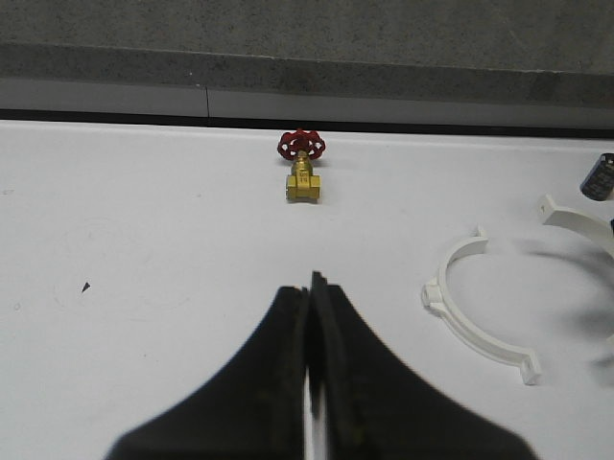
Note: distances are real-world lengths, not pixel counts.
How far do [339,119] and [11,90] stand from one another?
369mm

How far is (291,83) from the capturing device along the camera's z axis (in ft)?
1.738

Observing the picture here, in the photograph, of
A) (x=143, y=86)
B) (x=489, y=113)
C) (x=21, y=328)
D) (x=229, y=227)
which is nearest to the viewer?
(x=21, y=328)

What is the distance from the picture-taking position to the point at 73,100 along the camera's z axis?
1.752 ft

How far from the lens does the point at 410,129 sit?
1.938ft

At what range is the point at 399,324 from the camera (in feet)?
1.298

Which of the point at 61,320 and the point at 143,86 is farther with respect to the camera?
the point at 143,86

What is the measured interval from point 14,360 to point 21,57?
310 mm

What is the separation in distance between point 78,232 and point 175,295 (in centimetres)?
11.9

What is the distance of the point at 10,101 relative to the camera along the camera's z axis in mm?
531

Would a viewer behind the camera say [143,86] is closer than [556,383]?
No

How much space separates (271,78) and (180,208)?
17.7 centimetres

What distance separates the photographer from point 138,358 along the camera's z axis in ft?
1.169

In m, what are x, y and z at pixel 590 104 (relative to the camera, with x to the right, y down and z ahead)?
(0.344, -0.127, 0.578)

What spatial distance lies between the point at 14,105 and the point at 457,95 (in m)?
0.507

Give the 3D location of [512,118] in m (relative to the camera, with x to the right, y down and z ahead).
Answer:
(0.255, -0.113, 0.591)

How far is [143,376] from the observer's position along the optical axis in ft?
1.141

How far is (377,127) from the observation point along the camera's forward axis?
0.587 metres

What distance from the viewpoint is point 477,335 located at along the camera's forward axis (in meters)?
0.376

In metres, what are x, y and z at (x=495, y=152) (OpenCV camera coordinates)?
(0.228, -0.068, 0.574)

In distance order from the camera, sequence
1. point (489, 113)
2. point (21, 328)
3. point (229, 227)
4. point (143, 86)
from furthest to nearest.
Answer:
1. point (489, 113)
2. point (143, 86)
3. point (229, 227)
4. point (21, 328)

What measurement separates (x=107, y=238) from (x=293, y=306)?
371 millimetres

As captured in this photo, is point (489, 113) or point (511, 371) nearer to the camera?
point (511, 371)
